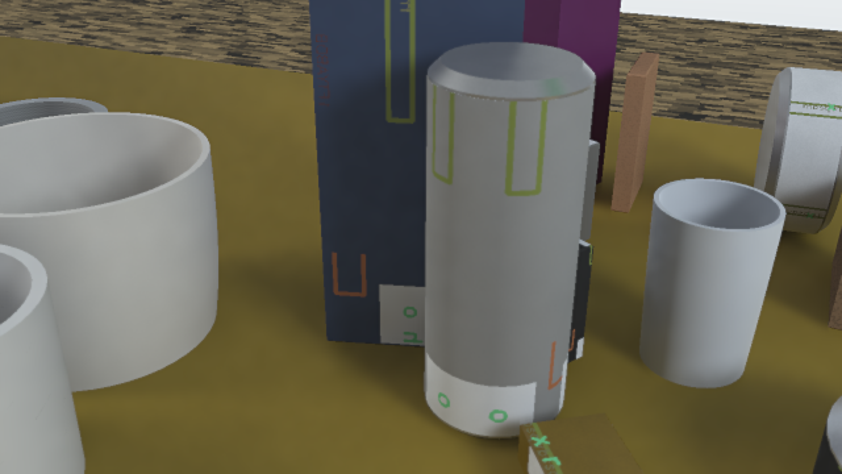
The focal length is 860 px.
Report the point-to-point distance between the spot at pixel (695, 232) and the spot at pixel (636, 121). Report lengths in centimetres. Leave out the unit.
16
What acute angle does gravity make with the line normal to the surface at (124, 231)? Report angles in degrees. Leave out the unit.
90
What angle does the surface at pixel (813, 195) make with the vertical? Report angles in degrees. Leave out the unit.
10
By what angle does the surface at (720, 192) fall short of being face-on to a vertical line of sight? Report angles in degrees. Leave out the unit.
89
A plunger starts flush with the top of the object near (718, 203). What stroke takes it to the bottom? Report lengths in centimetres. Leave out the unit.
7
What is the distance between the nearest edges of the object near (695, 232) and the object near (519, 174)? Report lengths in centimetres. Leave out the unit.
4
